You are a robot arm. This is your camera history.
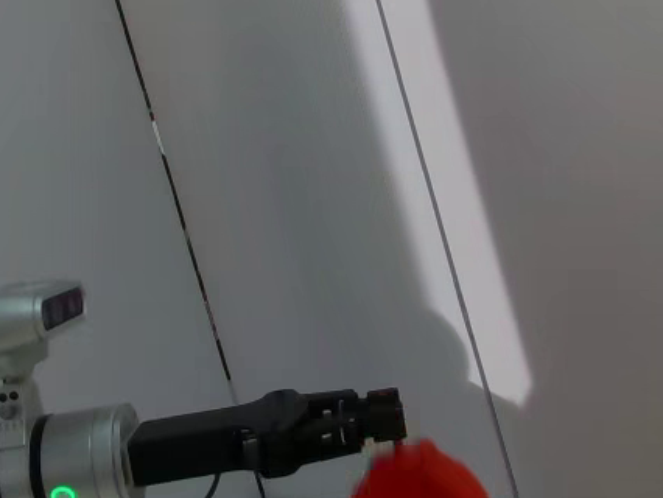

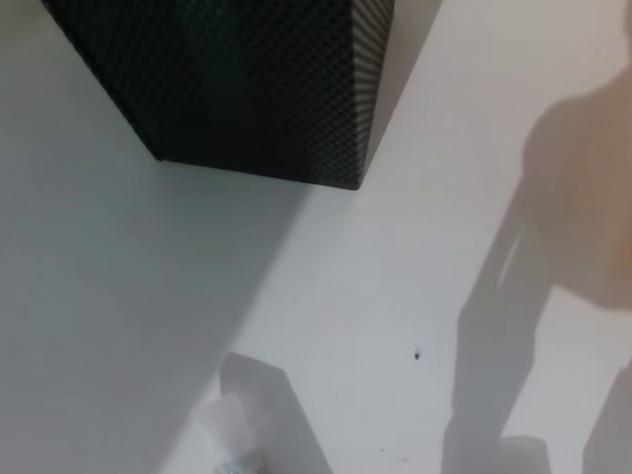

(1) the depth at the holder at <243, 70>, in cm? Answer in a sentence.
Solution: The holder at <243, 70> sits 16.7 centimetres from the camera.
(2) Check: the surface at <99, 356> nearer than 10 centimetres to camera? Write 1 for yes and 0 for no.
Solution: 0
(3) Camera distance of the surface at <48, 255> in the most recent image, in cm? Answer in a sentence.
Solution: From where the picture was taken, the surface at <48, 255> in the most recent image is about 23.2 centimetres away.
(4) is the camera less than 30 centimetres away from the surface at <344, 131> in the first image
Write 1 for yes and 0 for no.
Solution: 0
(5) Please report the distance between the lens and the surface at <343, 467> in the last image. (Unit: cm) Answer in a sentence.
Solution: The surface at <343, 467> in the last image sits 20.1 centimetres from the camera.
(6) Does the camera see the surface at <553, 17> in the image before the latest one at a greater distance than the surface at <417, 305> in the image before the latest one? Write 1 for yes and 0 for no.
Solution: 0
